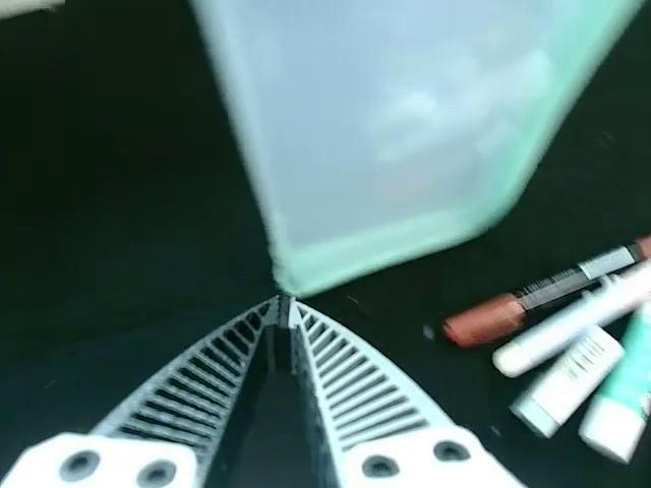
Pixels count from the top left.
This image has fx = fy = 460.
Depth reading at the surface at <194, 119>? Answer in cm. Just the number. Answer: 33.7
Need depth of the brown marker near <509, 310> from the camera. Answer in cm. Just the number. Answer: 25.2
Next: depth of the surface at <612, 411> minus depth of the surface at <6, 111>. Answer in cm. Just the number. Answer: -13.2
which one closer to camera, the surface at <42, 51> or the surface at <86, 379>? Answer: surface at <86, 379>
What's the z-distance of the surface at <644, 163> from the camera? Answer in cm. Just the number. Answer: 28.7
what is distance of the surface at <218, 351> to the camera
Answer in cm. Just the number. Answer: 11.0
